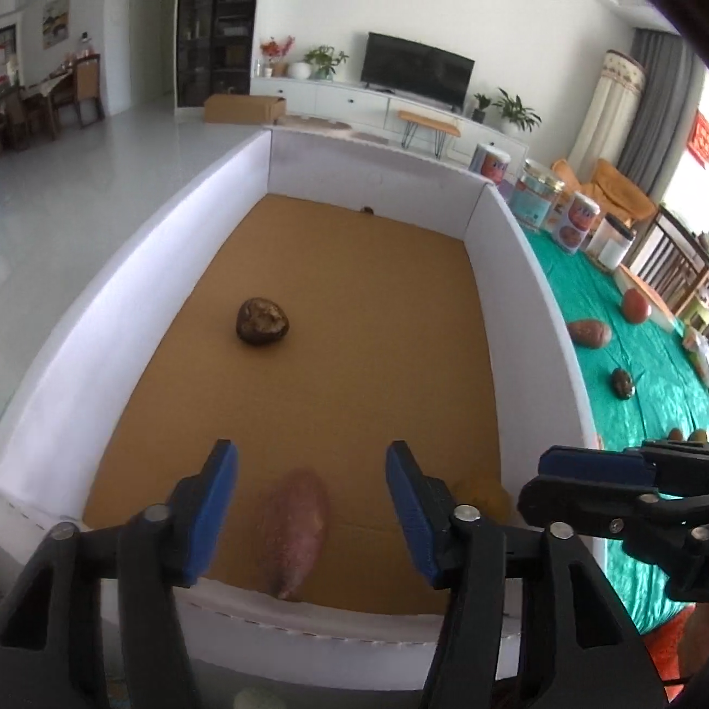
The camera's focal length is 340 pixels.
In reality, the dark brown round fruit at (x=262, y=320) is 1.6 inches wide.
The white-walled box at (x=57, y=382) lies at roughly 5.4 inches from the camera.
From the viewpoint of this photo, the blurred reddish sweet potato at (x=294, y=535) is 6.1 inches away.
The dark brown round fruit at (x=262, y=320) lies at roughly 10.1 inches from the camera.
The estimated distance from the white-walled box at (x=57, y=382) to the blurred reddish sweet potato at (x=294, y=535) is 5.7 inches.
